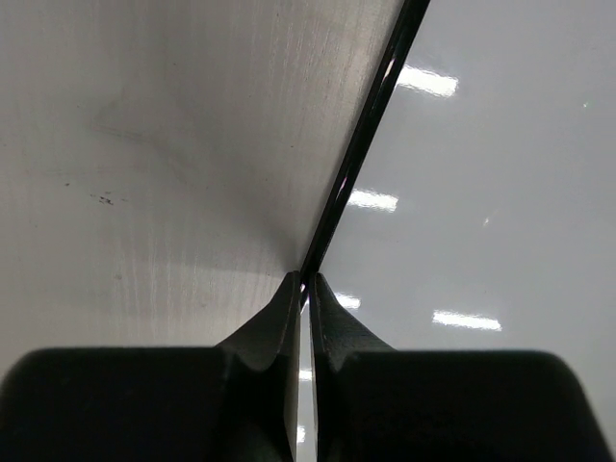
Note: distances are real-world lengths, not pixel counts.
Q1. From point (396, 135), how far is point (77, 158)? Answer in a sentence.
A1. My estimate is 0.104 meters.

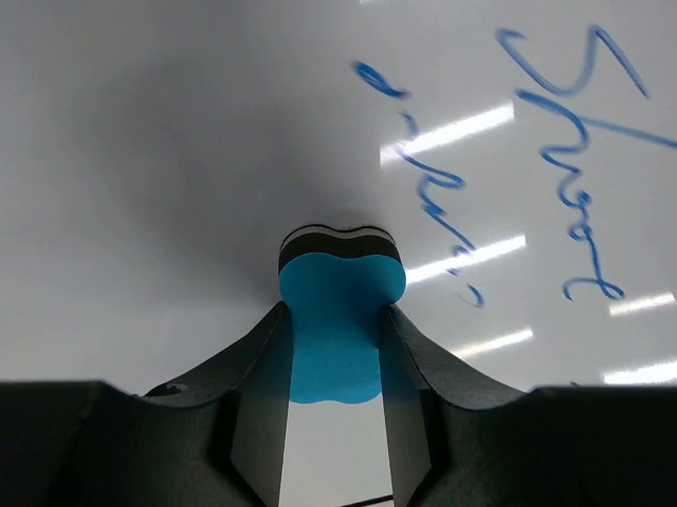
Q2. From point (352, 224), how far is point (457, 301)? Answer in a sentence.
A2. My estimate is 0.056 meters.

